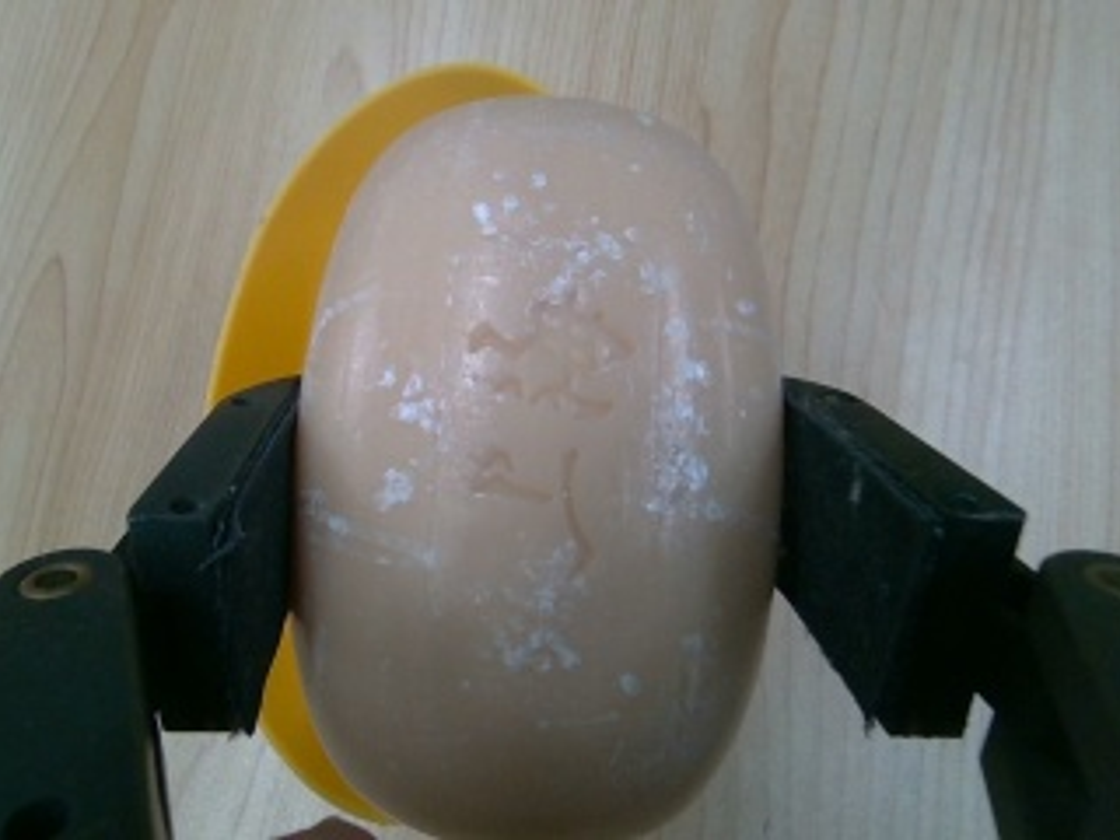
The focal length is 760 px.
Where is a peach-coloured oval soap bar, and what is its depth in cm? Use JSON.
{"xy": [540, 442], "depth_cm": 7.5}
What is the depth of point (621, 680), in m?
0.074
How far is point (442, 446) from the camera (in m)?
0.076
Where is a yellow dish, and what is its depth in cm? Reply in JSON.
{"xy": [271, 306], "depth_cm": 13.6}
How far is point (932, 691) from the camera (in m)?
0.071
